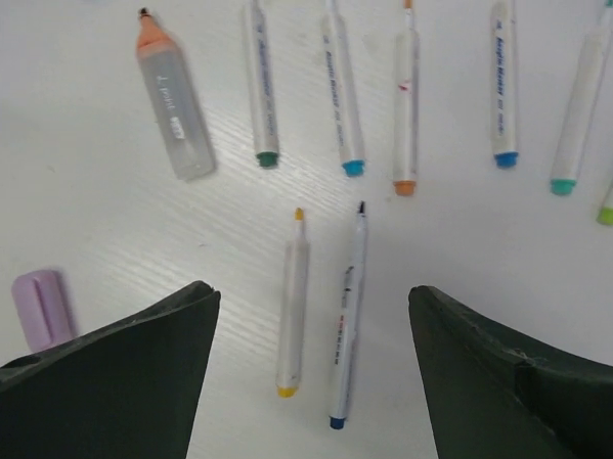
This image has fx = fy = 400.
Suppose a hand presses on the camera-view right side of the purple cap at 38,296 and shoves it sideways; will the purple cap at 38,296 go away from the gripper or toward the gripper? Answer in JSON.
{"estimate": "away from the gripper"}
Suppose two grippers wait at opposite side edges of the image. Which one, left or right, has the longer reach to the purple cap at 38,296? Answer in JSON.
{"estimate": "right"}
